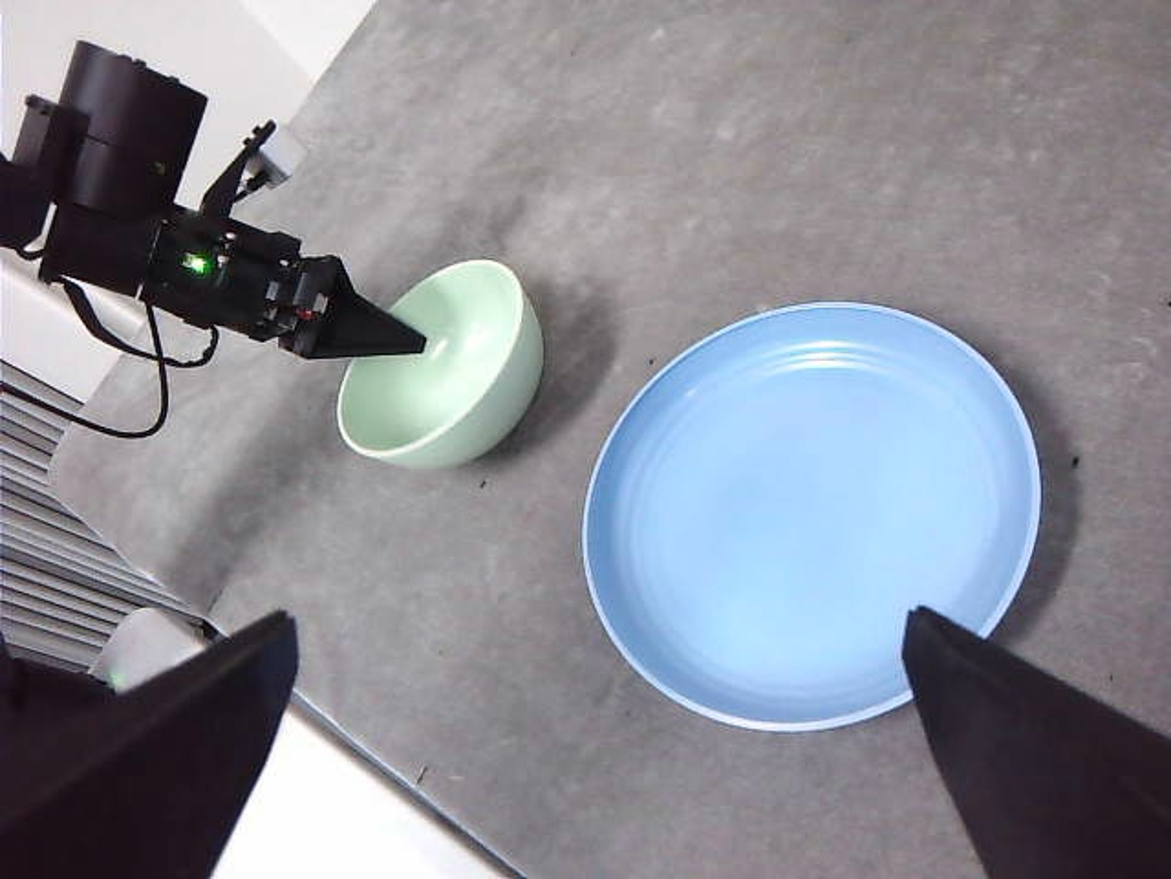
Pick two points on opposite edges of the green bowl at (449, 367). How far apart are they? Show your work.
True size ≈ 12.8 cm
Edge pixels: (384, 462), (517, 277)
Apparent size = √((517 − 384)² + (462 − 277)²) = 228 px
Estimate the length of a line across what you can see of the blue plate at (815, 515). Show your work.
True size ≈ 19.5 cm
Edge pixels: (629, 664), (990, 365)
Apparent size = √((990 − 629)² + (664 − 365)²) = 469 px
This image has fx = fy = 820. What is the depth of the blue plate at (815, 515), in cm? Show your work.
Distance from the camera = focal length × true size ÷ apparent size = 820 × 19.5 ÷ 469 = 34.1 cm
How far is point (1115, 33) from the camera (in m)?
0.419
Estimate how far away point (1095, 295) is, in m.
0.362
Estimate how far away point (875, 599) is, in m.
0.341
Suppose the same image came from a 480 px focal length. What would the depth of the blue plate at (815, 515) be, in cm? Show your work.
Distance from the camera = focal length × true size ÷ apparent size = 480 × 19.5 ÷ 469 = 20.0 cm
